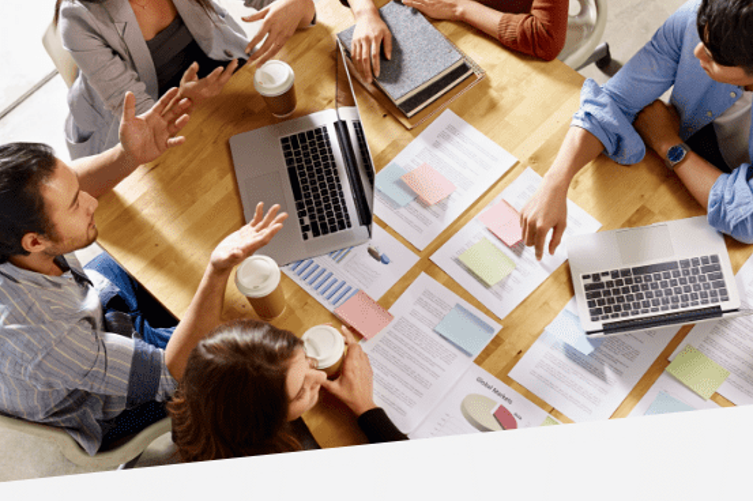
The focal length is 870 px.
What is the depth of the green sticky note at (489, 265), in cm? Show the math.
Endpoints: (469, 246), (504, 278)
Physical span ≈ 10.0 cm
Apparent span = √((504 - 469)² + (278 - 246)²) = 47 px
Depth = focal length × physical span / apparent span = 870 × 10.0 / 47 = 185.1 cm
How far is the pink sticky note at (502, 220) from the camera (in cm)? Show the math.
Endpoints: (486, 209), (521, 241)
Physical span ≈ 10.4 cm
Apparent span = √((521 - 486)² + (241 - 209)²) = 47 px
Depth = focal length × physical span / apparent span = 870 × 10.4 / 47 = 192.5 cm
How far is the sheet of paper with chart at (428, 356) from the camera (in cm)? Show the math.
Endpoints: (463, 299), (377, 404)
Physical span ≈ 27.5 cm
Apparent span = √((463 - 377)² + (404 - 299)²) = 136 px
Depth = focal length × physical span / apparent span = 870 × 27.5 / 136 = 175.9 cm
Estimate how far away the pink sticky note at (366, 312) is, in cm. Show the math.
Endpoints: (345, 300), (381, 330)
Physical span ≈ 9.7 cm
Apparent span = √((381 - 345)² + (330 - 300)²) = 47 px
Depth = focal length × physical span / apparent span = 870 × 9.7 / 47 = 179.6 cm
